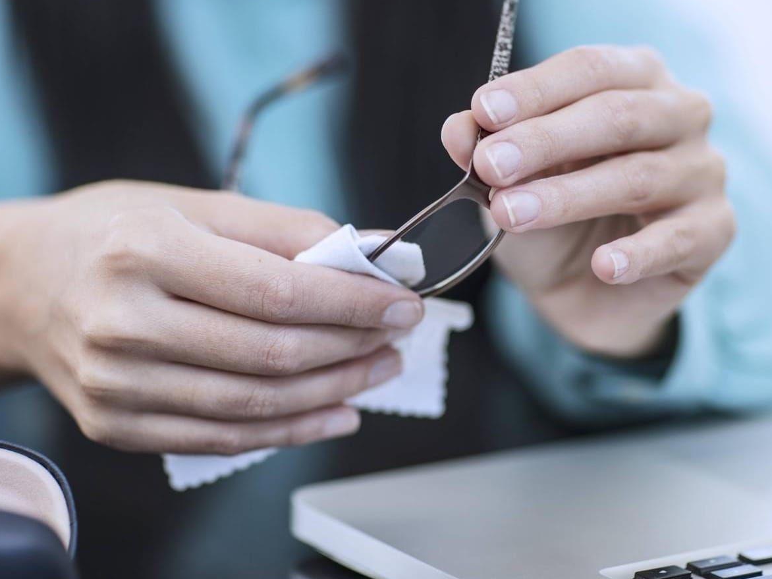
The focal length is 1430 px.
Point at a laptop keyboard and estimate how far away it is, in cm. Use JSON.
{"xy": [766, 566], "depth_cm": 41.9}
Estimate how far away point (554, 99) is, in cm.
43.9
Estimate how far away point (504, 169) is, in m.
0.41
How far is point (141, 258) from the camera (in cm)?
41.1
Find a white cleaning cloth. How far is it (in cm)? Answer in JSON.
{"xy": [412, 350], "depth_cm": 47.5}
